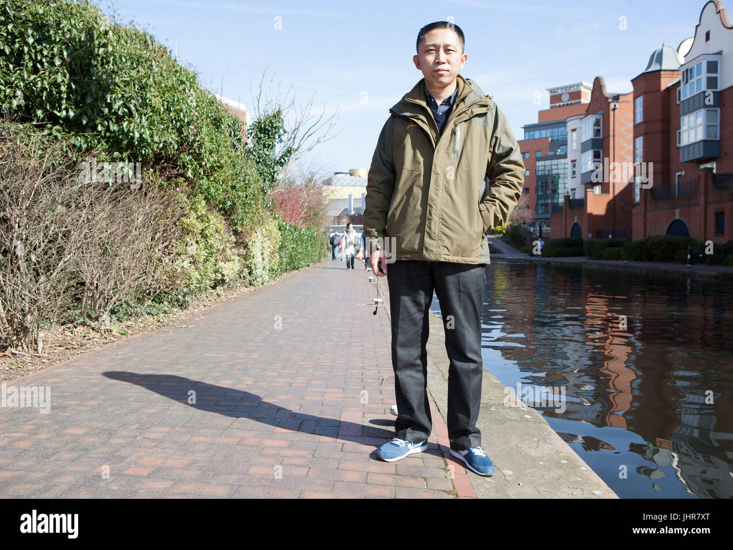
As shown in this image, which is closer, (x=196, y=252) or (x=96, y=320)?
(x=96, y=320)

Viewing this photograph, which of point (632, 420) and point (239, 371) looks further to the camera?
point (239, 371)

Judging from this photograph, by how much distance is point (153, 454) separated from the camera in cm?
325

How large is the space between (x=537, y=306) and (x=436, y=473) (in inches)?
382

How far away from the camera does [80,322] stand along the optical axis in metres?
6.85

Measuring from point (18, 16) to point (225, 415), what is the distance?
544 centimetres

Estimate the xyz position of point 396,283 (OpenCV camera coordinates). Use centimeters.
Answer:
(17, 5, 324)

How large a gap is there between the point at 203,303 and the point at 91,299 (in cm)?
397

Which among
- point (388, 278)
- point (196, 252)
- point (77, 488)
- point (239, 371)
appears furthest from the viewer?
point (196, 252)

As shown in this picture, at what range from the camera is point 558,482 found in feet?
9.99

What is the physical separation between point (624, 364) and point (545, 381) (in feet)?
4.15

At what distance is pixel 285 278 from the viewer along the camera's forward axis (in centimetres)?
1993

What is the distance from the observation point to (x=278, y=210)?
21.4 meters

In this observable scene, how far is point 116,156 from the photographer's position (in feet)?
24.0

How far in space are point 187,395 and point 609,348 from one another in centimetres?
525

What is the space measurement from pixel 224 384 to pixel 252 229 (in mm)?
9936

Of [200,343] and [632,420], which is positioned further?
[200,343]

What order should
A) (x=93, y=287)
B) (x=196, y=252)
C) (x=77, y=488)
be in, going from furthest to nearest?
(x=196, y=252) > (x=93, y=287) > (x=77, y=488)

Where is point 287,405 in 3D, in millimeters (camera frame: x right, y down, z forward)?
(-586, 962, 4335)

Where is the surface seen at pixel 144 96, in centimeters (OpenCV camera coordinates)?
(-282, -225, 743)

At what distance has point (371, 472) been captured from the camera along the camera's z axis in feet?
10.0

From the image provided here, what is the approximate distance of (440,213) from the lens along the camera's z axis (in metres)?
3.12

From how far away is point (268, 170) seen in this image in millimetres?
17774
